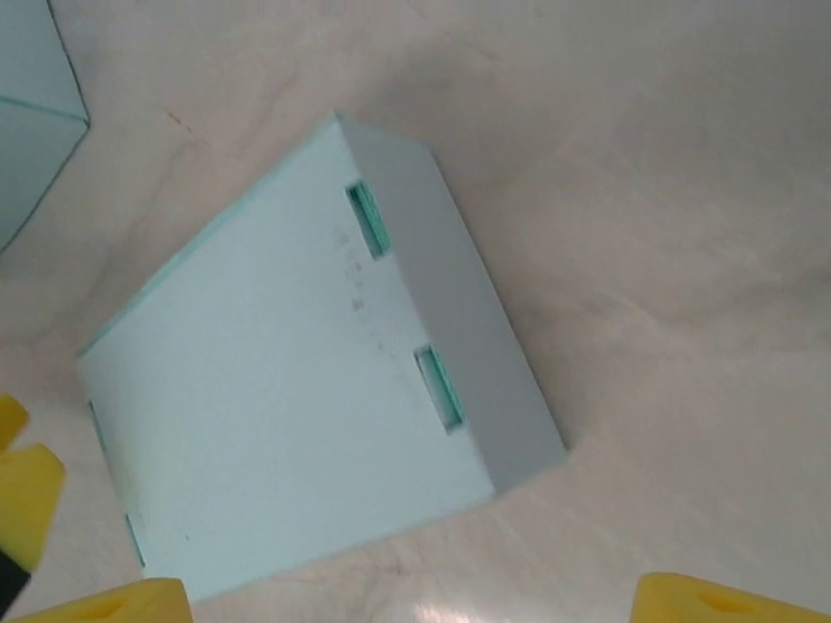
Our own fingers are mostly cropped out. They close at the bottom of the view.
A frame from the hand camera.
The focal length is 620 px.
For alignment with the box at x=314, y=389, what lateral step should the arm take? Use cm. Left 2.4 centimetres.
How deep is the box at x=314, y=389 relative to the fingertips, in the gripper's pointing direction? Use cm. 7.7 centimetres.
